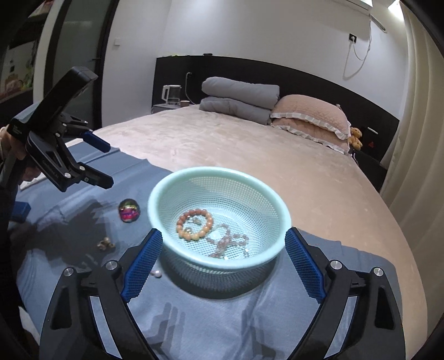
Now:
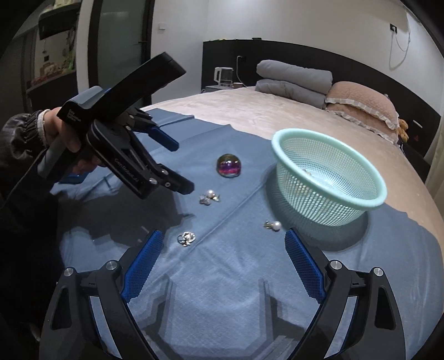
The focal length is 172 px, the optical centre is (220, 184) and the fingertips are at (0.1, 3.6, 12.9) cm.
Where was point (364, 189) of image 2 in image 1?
[269, 226]
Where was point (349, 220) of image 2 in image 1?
[245, 266]
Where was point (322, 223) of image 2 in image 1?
[209, 272]
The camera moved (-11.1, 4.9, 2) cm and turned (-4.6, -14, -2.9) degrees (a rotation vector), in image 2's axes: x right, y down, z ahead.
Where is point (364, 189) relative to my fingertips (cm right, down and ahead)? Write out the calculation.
Match in image 1: (269, 226)
Lens distortion: too large to triangulate
Depth ≈ 21.2 cm
Right of the camera ≈ 24.3 cm
Down from the camera ≈ 0.9 cm
Offset = (right, down, depth) − fingertips = (24.3, 0.9, 21.2) − (0.1, 3.6, 12.9) = (24.2, -2.7, 8.3) cm
Is that point where the fingertips would close? no
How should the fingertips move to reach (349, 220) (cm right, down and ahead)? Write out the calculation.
Match in image 1: (245, 266)
Lens distortion: too large to triangulate
Depth ≈ 18.4 cm
Right of the camera ≈ 17.9 cm
Down from the camera ≈ 5.0 cm
Offset = (right, down, depth) − fingertips = (17.9, 5.0, 18.4) − (0.1, 3.6, 12.9) = (17.8, 1.4, 5.5) cm
Is that point where the fingertips would close? no
